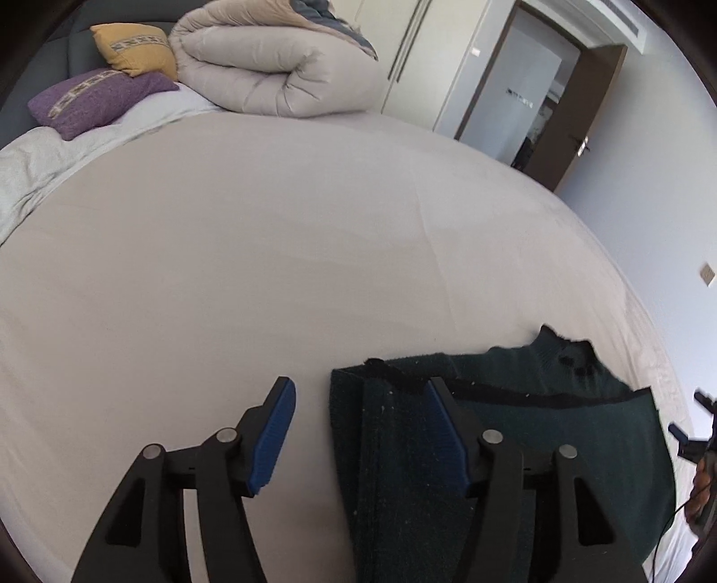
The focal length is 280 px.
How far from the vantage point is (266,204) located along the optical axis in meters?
0.262

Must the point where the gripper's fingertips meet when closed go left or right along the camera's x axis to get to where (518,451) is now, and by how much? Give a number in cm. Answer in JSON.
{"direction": "right", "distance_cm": 4.6}

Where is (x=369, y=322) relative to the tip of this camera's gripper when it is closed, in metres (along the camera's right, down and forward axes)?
(0.006, -0.026, 0.067)

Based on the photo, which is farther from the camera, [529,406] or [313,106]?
[313,106]

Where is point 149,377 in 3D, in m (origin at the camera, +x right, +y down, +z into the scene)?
(-0.126, 0.040, 0.125)

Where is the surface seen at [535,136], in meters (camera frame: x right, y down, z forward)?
(2.201, -2.191, 2.407)

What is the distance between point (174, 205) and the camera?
228mm

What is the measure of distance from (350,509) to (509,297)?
0.260m

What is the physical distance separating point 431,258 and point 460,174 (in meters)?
0.423

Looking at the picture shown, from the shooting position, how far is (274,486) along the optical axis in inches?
4.45

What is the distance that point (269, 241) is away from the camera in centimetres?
22.6

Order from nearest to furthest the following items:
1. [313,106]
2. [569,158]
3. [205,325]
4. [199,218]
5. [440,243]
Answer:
[205,325] < [199,218] < [440,243] < [313,106] < [569,158]

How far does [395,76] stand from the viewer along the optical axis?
1.321 meters

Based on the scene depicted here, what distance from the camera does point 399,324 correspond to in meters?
0.204

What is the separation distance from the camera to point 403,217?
0.316m

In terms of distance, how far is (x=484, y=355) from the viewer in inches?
7.51

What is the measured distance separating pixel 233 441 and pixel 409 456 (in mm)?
94

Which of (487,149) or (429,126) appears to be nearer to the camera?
(429,126)

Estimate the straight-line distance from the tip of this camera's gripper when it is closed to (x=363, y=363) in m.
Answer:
0.045

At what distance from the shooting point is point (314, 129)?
0.504m

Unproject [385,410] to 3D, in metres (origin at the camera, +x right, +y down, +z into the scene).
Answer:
(0.014, 0.054, 0.141)

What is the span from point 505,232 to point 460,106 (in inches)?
81.49

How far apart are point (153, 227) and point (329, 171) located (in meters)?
0.250

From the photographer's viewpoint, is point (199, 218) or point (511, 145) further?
point (511, 145)

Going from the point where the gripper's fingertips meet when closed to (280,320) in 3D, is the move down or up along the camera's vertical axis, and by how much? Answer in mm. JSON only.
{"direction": "up", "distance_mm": 28}

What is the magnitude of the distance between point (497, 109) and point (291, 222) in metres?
3.194

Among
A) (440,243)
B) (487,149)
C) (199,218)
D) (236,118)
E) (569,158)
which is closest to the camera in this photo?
(199,218)
